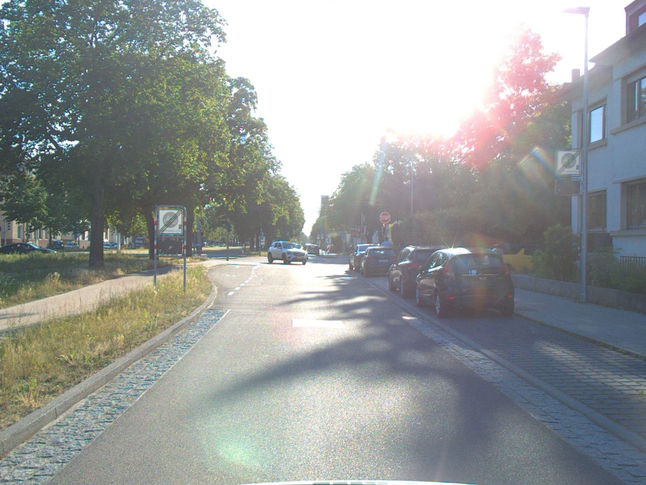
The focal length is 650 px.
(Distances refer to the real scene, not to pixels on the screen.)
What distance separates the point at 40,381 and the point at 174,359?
2.52 metres

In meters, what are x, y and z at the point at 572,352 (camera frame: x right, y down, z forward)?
(3.72, 1.56, 9.68)

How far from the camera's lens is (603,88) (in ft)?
73.3

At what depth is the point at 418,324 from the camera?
44.2 ft

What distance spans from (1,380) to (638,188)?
17720mm

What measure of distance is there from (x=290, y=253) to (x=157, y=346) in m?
40.2

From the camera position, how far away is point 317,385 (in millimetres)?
7343

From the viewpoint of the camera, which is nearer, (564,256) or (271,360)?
(271,360)

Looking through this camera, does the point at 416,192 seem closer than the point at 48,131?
No

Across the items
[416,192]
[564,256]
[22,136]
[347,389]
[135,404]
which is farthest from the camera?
[416,192]

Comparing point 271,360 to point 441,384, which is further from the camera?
point 271,360

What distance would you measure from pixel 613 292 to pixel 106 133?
15516mm

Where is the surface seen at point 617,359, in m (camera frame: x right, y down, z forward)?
(4.08, 1.54, 8.98)

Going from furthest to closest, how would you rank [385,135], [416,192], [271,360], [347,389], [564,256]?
[385,135] > [416,192] > [564,256] > [271,360] > [347,389]

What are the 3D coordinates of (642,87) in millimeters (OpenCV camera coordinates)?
(9784, -4538, 19842)

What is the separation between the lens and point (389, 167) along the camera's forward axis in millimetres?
52404

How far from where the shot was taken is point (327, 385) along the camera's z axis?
7368 mm

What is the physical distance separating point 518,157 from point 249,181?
2106 centimetres

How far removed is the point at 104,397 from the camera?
6.75m

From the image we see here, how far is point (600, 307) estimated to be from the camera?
1519 cm

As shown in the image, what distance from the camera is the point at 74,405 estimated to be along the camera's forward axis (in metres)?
6.18

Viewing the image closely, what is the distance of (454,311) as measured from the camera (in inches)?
568

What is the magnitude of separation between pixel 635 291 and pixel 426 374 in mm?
9016
